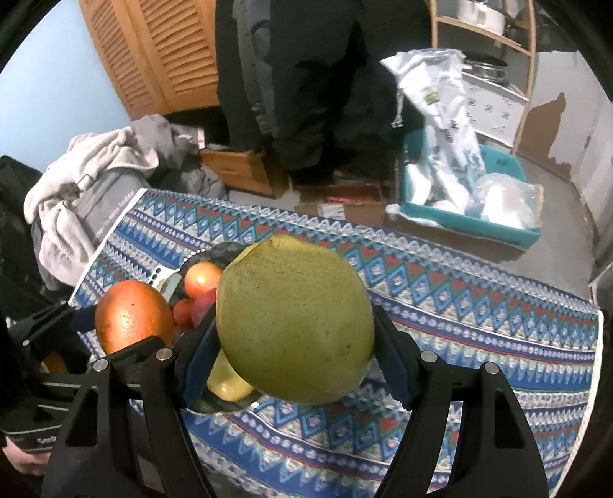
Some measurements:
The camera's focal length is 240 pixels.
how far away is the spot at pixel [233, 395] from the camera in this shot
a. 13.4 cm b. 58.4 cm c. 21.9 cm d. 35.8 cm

c

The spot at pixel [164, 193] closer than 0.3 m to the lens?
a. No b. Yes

a

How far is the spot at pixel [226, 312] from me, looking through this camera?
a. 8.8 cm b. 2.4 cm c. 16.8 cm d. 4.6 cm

a

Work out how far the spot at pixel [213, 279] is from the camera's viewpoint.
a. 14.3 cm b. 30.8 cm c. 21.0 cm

b

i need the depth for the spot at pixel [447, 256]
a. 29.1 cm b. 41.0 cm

a

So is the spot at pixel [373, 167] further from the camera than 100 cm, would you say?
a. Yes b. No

b

